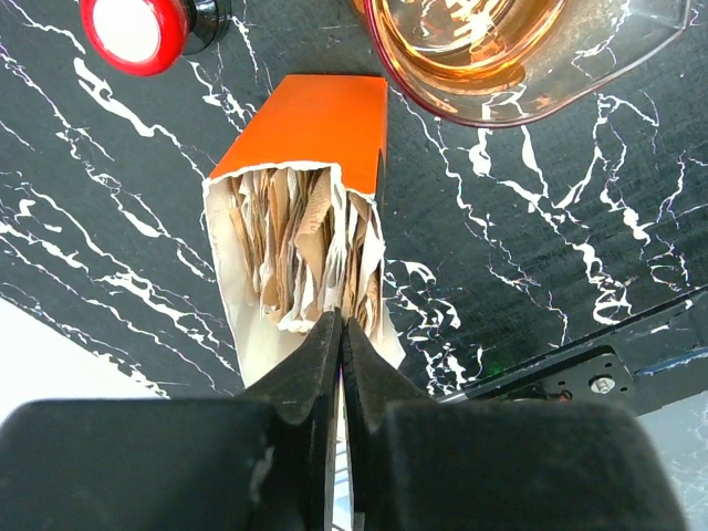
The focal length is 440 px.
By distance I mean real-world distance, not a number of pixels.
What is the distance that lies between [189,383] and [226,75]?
11.00 inches

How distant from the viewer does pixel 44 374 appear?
39.8 cm

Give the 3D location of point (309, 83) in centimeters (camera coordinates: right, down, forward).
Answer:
(-1.8, -9.3, 21.6)

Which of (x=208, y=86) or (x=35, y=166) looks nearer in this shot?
(x=208, y=86)

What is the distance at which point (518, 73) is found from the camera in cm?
13.7

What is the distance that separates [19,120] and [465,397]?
0.395 metres

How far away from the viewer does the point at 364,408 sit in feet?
0.229

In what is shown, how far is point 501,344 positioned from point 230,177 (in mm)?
287

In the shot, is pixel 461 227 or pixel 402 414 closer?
pixel 402 414

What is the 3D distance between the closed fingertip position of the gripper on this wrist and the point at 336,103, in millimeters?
99

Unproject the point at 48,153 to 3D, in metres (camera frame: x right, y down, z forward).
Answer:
(-0.185, -0.072, 0.266)

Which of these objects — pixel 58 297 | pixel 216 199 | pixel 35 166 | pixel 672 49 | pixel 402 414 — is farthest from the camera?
pixel 58 297

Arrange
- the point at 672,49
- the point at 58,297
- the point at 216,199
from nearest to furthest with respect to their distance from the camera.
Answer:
the point at 216,199 → the point at 672,49 → the point at 58,297

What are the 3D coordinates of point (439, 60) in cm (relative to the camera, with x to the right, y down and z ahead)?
(4.9, -10.9, 22.5)

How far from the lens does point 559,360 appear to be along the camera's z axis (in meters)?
0.366

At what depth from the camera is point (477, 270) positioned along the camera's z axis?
31.0 centimetres

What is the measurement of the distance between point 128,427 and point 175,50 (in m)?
0.171

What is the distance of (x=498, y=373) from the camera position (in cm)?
37.8

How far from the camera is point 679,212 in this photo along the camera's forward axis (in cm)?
27.7

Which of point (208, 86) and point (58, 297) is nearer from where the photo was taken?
point (208, 86)

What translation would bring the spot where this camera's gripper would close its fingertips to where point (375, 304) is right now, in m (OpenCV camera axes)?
(0.012, -0.006, 0.002)

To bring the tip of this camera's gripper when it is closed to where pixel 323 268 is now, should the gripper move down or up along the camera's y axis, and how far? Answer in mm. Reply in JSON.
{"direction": "up", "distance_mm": 19}

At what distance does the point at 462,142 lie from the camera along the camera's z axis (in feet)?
0.833

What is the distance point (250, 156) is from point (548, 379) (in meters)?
0.347

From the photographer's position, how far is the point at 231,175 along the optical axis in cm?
13.0

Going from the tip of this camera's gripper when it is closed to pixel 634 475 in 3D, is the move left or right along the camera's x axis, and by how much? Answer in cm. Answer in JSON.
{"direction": "right", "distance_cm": 2.2}

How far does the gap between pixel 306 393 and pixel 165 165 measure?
233 mm
